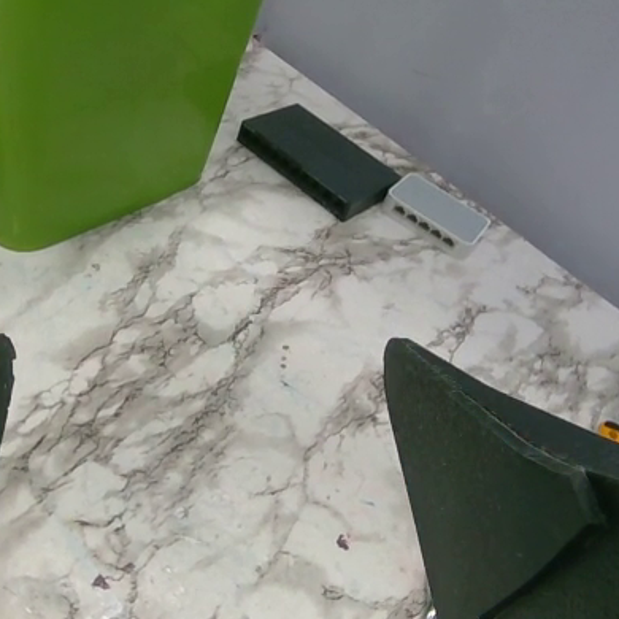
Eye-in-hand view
In the image, the sideways direction away from the bin at [56, 29] for the gripper is right.
Left/right direction to push the bin at [56, 29] to the marble: right.
In this shot, the vertical image direction of the marble with respect to the bin at [56, 29] is down.
